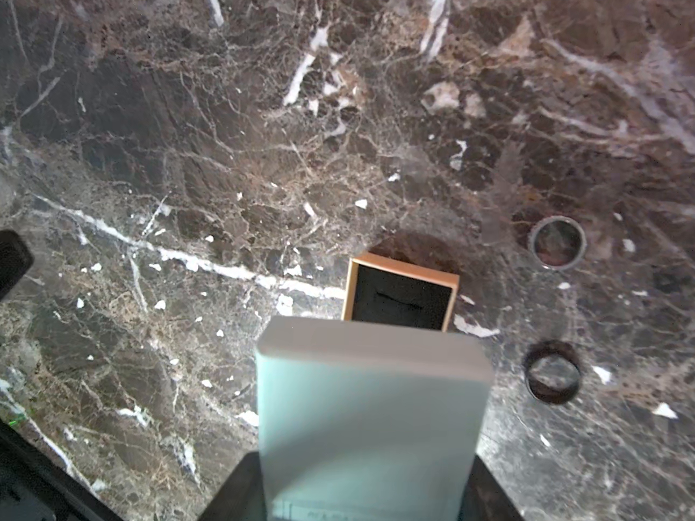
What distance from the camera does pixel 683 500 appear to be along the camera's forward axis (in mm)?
153

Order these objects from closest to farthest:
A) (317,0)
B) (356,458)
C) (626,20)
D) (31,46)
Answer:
1. (356,458)
2. (626,20)
3. (317,0)
4. (31,46)

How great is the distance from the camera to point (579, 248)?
0.15m

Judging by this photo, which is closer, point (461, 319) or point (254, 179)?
point (461, 319)

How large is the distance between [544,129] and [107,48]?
0.805ft

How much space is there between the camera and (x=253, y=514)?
3.01 inches

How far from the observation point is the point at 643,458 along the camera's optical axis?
0.16m

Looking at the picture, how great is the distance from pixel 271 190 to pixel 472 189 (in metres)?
0.10

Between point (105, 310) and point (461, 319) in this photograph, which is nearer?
point (461, 319)

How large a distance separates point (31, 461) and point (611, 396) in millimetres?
409

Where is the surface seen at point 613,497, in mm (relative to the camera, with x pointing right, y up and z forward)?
(122, -101, 162)

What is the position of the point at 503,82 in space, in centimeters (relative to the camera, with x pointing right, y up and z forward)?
(6.8, 7.2, 15.6)

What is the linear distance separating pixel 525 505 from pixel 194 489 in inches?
8.05

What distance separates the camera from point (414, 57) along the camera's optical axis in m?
0.17

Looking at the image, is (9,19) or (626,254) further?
(9,19)

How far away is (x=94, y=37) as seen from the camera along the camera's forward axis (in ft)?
0.73

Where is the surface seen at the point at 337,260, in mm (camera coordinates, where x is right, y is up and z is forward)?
(-5, 0, 191)

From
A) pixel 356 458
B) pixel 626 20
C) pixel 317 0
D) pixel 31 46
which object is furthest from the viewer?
pixel 31 46

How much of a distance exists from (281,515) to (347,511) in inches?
0.59

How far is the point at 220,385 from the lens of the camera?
0.741 feet

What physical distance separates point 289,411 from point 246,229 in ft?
0.48

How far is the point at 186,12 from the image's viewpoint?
200 millimetres

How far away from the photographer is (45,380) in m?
0.28
